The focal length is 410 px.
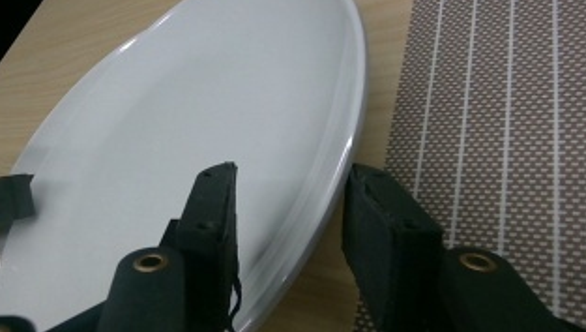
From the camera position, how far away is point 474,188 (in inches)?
5.26

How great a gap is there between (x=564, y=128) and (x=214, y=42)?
161 mm

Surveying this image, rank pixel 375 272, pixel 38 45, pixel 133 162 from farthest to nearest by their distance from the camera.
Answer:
pixel 38 45, pixel 133 162, pixel 375 272

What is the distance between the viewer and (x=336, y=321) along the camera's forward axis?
0.13m

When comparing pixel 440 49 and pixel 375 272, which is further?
pixel 440 49

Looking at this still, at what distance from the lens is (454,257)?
7.2 cm

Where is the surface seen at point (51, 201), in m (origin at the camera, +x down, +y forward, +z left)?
(0.020, 0.212, 0.133)

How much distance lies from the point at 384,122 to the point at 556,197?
62mm

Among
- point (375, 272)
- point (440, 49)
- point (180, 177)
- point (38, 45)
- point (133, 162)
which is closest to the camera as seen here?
point (375, 272)

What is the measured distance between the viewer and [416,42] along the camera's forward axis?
0.17 meters

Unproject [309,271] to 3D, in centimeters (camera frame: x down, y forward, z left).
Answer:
(3.7, 14.4, -0.6)

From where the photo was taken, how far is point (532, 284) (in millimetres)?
114

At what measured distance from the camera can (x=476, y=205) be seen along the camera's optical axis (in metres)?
0.13

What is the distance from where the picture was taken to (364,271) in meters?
0.08

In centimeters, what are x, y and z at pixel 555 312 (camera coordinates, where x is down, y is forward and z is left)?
(3.7, 10.9, -6.6)

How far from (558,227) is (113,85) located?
0.23 meters

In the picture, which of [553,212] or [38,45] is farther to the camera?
[38,45]

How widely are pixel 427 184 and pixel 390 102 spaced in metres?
0.04

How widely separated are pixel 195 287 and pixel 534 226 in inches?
3.91

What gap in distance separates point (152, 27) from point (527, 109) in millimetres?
197

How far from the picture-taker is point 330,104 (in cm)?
15.0

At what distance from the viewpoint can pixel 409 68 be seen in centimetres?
17.0
